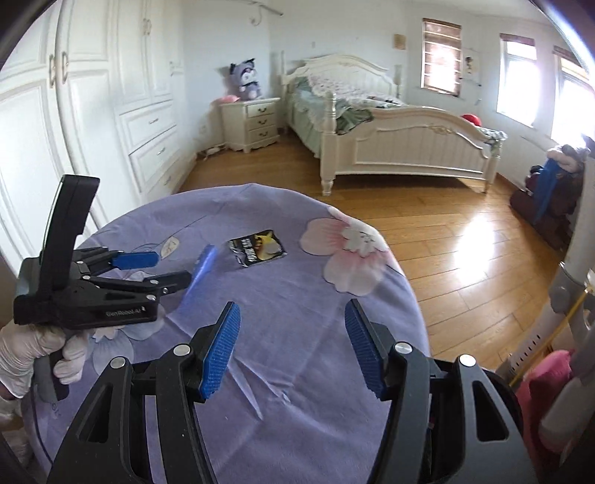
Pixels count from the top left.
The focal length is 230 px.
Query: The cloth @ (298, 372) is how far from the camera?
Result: about 16.6 cm
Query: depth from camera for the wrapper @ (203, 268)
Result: about 25.2 cm
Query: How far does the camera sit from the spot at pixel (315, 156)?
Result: about 153.2 cm
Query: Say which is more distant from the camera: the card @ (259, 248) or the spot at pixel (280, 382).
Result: the card @ (259, 248)
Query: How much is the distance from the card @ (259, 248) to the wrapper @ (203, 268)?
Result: about 7.5 cm
